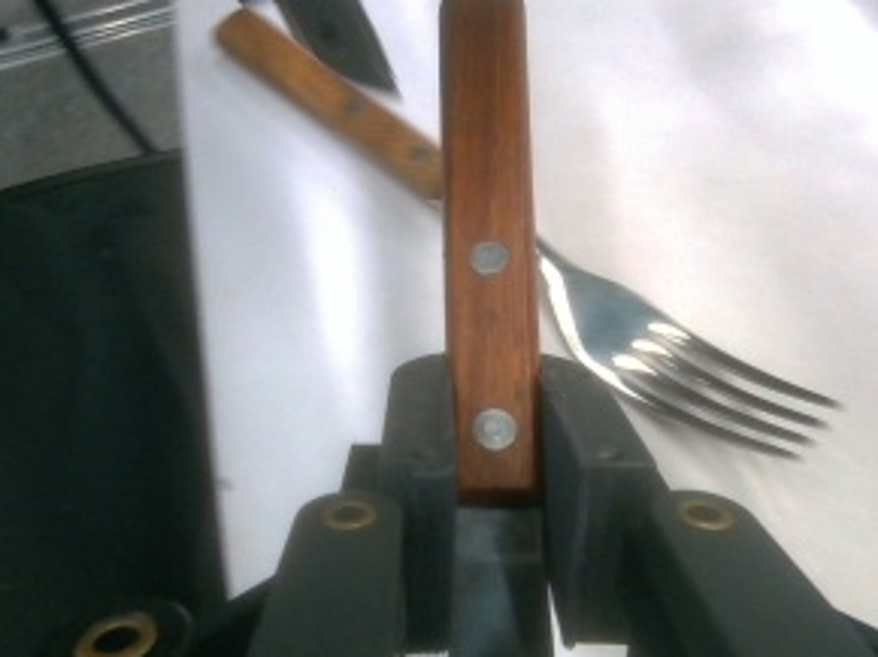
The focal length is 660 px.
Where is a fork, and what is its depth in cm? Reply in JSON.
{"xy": [694, 386], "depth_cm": 15.6}
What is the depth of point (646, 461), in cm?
7.1
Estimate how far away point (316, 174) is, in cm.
18.9
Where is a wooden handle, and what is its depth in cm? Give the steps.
Pixel: (491, 328)
Edges: (445, 253), (533, 250)
Apparent size = √((533 − 445)² + (253 − 250)²) = 88 px
True size ≈ 1.2 cm
Distance from the camera = focal length × true size / apparent size = 660 × 1.2 / 88 = 9.0 cm
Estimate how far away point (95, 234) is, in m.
0.248
